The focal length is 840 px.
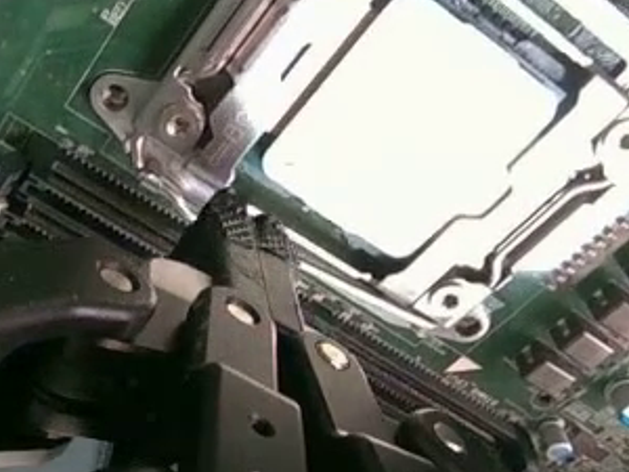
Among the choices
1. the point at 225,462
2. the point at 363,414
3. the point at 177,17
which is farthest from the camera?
the point at 177,17

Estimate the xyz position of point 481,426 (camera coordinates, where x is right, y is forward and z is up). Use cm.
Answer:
(4.0, 20.7, -4.6)

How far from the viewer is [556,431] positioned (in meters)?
0.211

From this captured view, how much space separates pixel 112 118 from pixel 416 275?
0.070 meters

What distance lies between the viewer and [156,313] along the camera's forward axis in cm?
11.5

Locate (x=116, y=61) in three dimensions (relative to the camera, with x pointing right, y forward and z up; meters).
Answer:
(-0.037, 0.156, 0.033)

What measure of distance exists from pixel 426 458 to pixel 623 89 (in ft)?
0.281

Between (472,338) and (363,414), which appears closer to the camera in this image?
(363,414)

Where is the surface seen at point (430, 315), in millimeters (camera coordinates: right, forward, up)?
(25, 187, -18)

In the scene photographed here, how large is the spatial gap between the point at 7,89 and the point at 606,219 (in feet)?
0.405

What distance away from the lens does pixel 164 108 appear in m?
0.154

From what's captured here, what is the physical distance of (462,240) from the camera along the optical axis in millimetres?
176

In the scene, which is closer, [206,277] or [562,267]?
[206,277]

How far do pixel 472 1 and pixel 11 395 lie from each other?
0.337ft

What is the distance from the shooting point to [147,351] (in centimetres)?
10.9

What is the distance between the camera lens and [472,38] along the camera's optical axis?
0.496ft

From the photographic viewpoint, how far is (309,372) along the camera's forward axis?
11.8 cm

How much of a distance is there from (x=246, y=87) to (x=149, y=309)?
58mm

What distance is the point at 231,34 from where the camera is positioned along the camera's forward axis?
0.487 ft

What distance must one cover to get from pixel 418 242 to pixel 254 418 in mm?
88

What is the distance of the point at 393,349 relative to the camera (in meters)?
0.198

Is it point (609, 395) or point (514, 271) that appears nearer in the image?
point (514, 271)

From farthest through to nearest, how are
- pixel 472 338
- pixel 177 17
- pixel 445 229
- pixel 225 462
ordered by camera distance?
pixel 472 338
pixel 445 229
pixel 177 17
pixel 225 462
